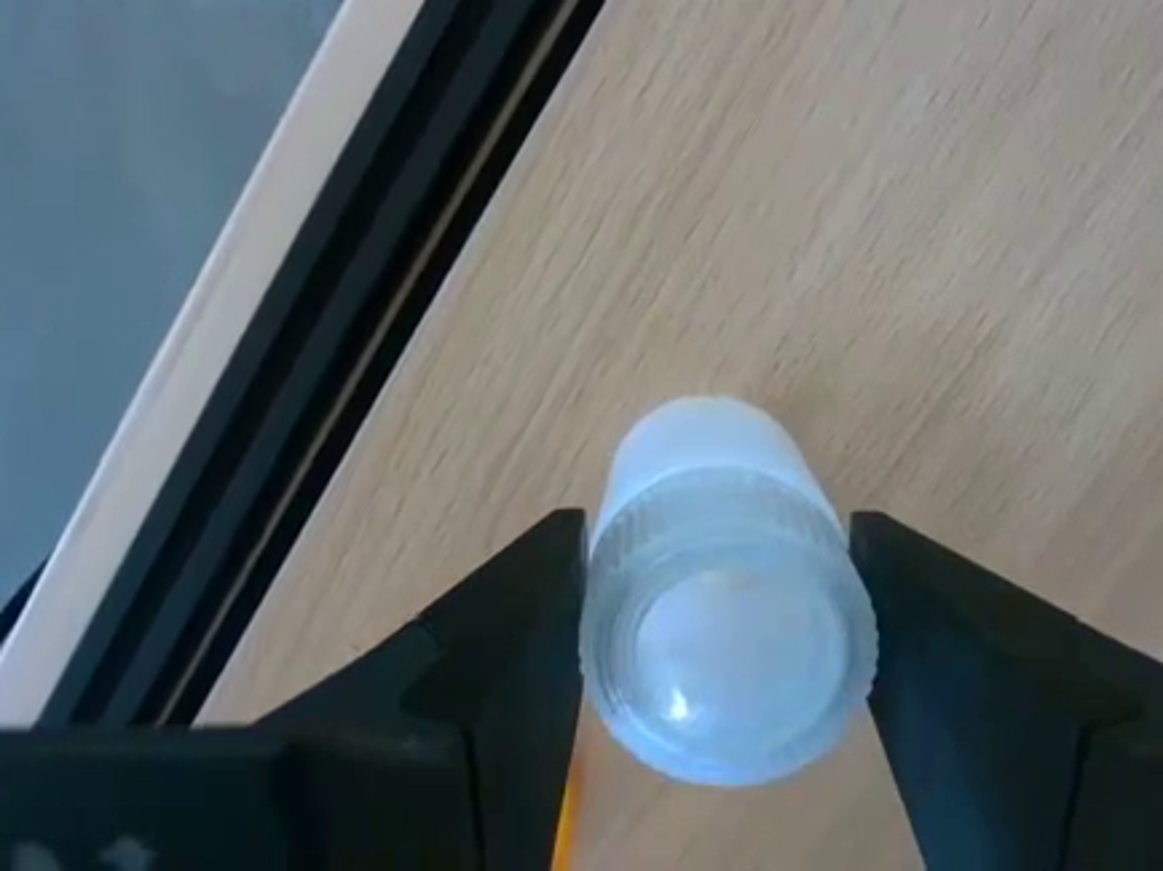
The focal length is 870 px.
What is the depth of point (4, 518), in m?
0.996
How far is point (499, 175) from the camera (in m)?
0.156
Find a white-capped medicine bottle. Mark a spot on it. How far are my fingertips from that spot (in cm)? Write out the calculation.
Where the fingertips would meet: pixel (720, 549), depth: about 11.0 cm
White-capped medicine bottle: pixel (730, 631), depth: about 7.9 cm
Ahead = object depth - fingertip depth = 7.9 - 11.0 = -3.1 cm
Right of the fingertips: about -0.2 cm
Down from the fingertips: about 0.2 cm
Straight-line distance = sqrt(ahead^2 + right^2 + down^2) = sqrt((-3.1)^2 + (-0.2)^2 + 0.2^2) = 3.1 cm
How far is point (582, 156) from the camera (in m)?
0.151
